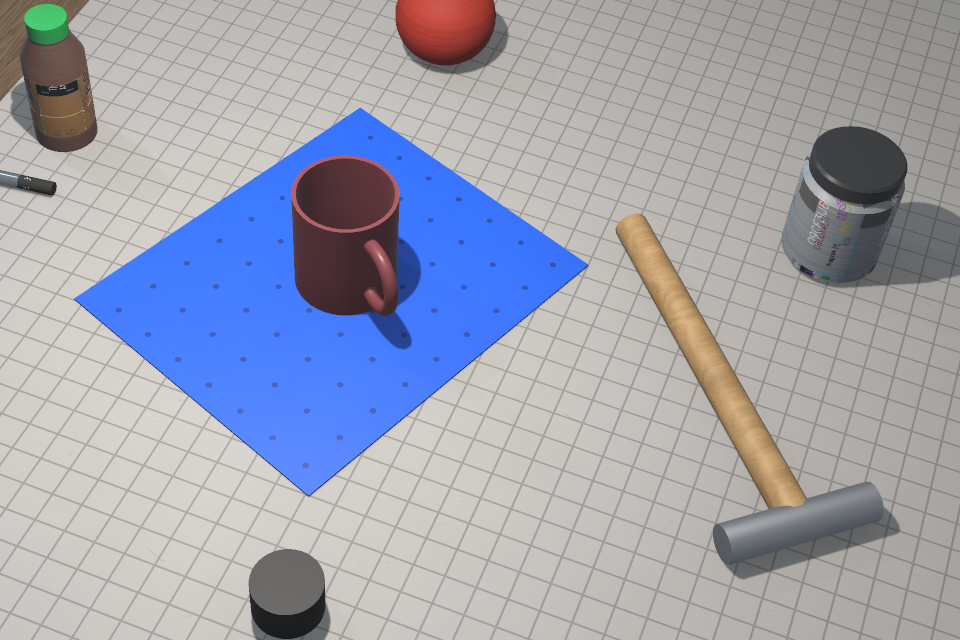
What's the mug's width? Answer in millimeters. Reply in plain English.
That'd be about 72 mm.
What's the span of the mug along its longest direction? Answer in millimeters. Reply in plain English.
around 112 mm
